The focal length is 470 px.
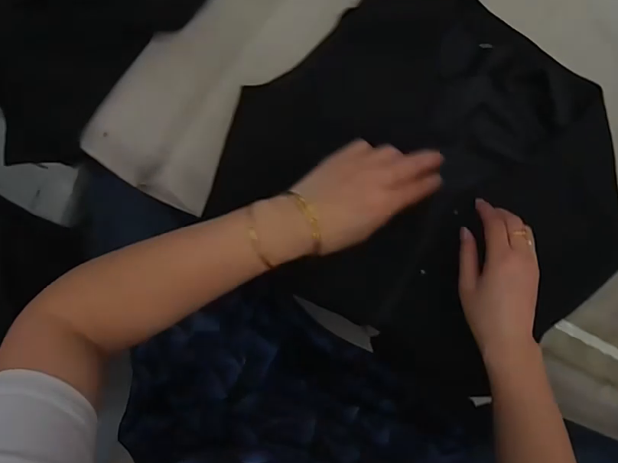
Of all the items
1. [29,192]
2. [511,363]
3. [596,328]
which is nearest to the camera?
[511,363]

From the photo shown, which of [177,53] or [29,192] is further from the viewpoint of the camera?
[29,192]

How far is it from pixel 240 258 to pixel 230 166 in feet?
0.41

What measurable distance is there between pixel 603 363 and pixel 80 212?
0.67 metres

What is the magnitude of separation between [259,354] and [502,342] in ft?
0.88

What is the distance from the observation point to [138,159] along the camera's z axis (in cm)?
46.3

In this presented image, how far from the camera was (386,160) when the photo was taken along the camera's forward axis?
396 mm

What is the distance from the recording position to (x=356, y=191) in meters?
0.38

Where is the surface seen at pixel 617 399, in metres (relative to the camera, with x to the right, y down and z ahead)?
(0.361, 0.219, 0.453)

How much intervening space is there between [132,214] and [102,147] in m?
0.11

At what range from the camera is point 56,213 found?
1.832 ft

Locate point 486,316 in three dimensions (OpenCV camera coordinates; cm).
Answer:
(14.9, 7.6, 37.8)

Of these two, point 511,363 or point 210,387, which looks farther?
point 210,387

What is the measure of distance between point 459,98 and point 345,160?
0.505 ft

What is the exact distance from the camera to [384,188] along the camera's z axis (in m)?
0.38

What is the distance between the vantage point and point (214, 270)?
35.4 centimetres

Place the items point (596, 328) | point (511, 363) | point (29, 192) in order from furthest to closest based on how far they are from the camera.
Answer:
1. point (29, 192)
2. point (596, 328)
3. point (511, 363)

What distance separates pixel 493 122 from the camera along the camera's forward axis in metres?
0.45

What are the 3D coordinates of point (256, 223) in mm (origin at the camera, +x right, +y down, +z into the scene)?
(-41, -6, 367)

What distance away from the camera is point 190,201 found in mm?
459

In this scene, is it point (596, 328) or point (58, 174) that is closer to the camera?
point (596, 328)

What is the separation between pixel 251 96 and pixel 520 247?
295 millimetres

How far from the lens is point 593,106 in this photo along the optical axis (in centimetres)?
44.3
